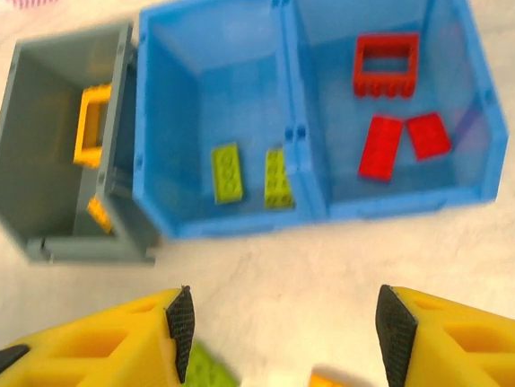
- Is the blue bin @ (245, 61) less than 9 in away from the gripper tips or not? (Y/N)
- N.
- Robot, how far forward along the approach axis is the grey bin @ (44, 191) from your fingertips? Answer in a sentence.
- That'd be 11.4 in.
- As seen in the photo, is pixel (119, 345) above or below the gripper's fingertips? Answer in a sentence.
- In the photo, pixel (119, 345) is below the gripper's fingertips.
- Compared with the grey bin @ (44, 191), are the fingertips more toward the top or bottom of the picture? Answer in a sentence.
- The fingertips are closer to the bottom edge than the grey bin @ (44, 191).
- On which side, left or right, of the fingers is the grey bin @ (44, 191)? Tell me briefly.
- Going by the photo, left.
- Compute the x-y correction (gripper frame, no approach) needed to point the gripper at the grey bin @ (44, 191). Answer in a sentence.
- It's 11.0 in left and 5.1 in down in the gripper's frame.
